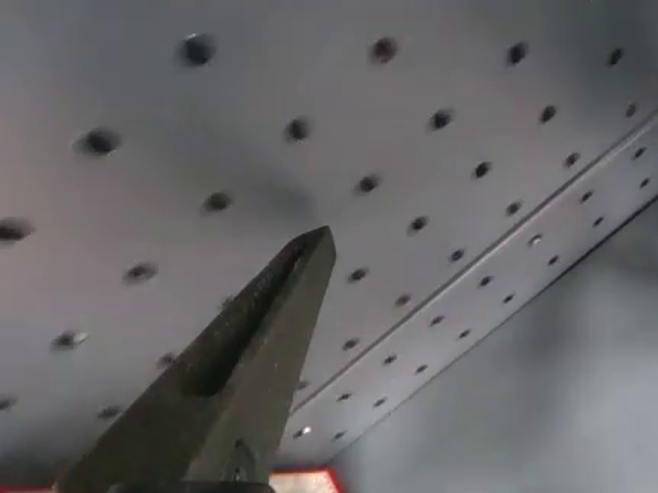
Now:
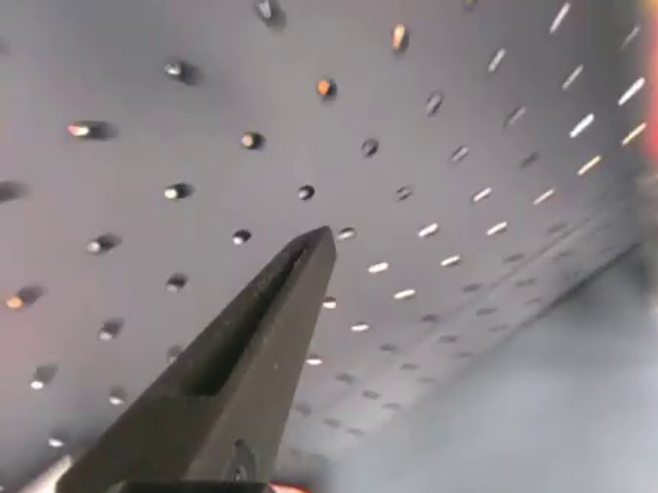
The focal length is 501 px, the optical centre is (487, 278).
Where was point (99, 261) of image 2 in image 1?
out of view
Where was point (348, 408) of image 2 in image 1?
[368, 377]
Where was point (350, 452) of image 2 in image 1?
[381, 425]
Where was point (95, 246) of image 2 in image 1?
out of view
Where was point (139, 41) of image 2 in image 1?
out of view
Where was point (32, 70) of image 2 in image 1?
out of view
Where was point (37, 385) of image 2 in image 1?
out of view
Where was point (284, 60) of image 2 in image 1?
out of view
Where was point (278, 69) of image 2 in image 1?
out of view
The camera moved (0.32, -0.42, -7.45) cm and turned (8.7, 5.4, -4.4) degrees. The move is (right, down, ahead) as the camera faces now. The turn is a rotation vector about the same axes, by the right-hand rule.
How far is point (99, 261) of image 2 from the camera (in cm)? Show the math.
Match in image 1: out of view, so can't triangulate
Estimated depth ≈ 13.8 cm
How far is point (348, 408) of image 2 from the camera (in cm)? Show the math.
Match in image 1: (368, 377)
Lens distortion: small
With the camera's turn undone = (368, 377) rotated by (-8.7, -5.4, 4.4) degrees = (300, 451)
Shift in x = 300 − 348 = -48 px
Pixels from centre = 300 − 487 = -187 px
Depth = (focal length × move right − pixels from centre × move ahead) / shift = (501 × 0.32 − (-187) × (-7.45)) / (-48) = (160.32 − 1393.15) / (-48) = -1232.83 / (-48) = 25.7 cm
